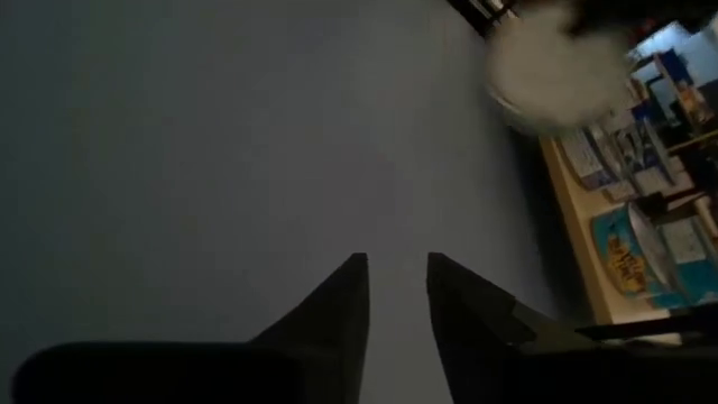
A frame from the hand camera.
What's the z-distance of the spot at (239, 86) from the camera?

about 18.9 centimeters

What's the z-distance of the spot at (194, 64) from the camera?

about 17.5 centimeters

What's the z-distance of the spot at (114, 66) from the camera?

about 15.0 centimeters

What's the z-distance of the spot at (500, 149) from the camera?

about 38.7 centimeters

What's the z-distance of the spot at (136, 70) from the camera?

about 15.5 centimeters

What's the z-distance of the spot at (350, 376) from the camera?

about 6.9 centimeters

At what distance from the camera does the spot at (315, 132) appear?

about 21.3 centimeters

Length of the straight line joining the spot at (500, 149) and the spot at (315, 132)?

about 24.8 centimeters

